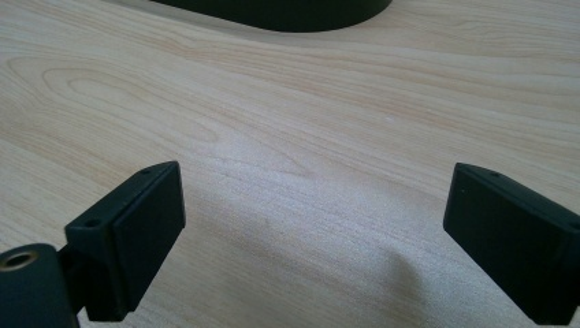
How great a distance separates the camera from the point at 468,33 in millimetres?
195

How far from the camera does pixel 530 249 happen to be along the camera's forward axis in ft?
0.217

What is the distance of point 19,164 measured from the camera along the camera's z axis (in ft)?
0.456

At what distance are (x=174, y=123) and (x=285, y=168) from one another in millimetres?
64

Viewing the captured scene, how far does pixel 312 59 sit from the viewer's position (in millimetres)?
181

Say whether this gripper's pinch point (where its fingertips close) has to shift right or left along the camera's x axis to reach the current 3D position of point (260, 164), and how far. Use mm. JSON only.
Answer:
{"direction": "left", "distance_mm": 22}

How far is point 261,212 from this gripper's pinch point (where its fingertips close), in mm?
27

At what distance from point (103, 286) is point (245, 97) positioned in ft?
0.393

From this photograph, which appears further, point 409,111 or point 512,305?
point 409,111

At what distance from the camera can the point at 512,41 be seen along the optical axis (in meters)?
0.189

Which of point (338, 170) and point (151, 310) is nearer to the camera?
point (151, 310)

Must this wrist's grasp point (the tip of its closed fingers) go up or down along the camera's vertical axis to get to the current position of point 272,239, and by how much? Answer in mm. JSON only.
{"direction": "down", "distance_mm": 23}

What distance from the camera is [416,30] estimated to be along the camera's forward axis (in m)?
0.197

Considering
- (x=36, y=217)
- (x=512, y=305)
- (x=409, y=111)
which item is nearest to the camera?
(x=512, y=305)

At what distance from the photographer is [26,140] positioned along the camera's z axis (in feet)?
0.483

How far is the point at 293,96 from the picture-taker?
0.535ft

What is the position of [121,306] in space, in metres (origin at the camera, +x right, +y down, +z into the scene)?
(-0.036, 0.031, 0.063)

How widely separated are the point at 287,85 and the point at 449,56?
4.02 inches

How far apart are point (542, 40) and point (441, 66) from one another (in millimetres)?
76

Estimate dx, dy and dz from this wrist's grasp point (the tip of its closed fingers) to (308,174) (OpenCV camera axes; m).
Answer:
(0.000, -0.002, 0.021)

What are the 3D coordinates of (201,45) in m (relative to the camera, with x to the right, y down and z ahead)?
(-0.056, -0.076, 0.190)

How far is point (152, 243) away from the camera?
75mm

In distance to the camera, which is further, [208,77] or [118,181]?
[208,77]

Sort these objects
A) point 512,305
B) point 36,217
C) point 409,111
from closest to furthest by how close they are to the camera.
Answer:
point 512,305
point 36,217
point 409,111

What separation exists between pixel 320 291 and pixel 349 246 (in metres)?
0.020

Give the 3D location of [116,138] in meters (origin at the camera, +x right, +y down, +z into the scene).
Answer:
(-0.086, -0.012, 0.147)

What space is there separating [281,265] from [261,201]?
2.8 centimetres
